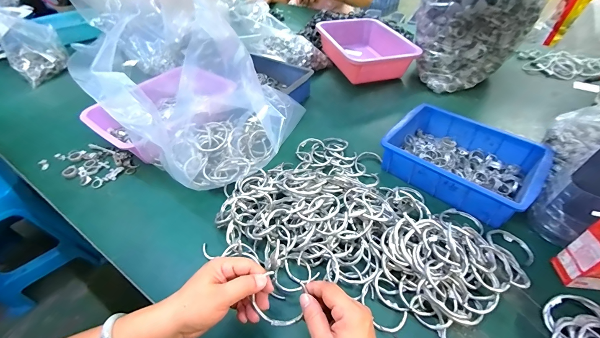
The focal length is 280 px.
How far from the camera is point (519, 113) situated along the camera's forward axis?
2.238 feet

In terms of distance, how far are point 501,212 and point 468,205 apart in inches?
1.74

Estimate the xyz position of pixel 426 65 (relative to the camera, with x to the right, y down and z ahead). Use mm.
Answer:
(349, -283, 757)

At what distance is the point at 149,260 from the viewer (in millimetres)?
452

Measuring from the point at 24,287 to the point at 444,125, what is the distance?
152.8 centimetres

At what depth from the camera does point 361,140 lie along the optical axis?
648 millimetres

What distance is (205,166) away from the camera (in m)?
0.52

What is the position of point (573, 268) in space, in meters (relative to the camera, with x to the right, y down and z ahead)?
(0.367, 0.133, 0.369)

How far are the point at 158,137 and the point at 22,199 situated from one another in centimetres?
77.1

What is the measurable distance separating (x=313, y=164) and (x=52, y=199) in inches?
20.84

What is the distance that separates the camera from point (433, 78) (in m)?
0.76

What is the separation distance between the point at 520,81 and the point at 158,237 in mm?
965

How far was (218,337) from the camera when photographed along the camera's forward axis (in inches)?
14.26

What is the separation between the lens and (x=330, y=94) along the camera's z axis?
772 millimetres

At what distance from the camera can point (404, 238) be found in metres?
0.39

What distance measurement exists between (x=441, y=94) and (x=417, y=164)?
35.2 cm

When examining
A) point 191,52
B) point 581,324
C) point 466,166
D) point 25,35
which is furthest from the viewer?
point 25,35

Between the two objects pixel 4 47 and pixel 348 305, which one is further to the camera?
pixel 4 47

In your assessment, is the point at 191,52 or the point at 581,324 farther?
the point at 191,52

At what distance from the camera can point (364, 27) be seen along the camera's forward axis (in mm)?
931

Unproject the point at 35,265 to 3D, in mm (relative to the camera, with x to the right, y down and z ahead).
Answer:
(-992, 360, 1031)

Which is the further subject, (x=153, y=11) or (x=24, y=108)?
(x=153, y=11)

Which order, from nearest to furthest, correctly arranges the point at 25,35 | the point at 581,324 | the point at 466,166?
1. the point at 581,324
2. the point at 466,166
3. the point at 25,35
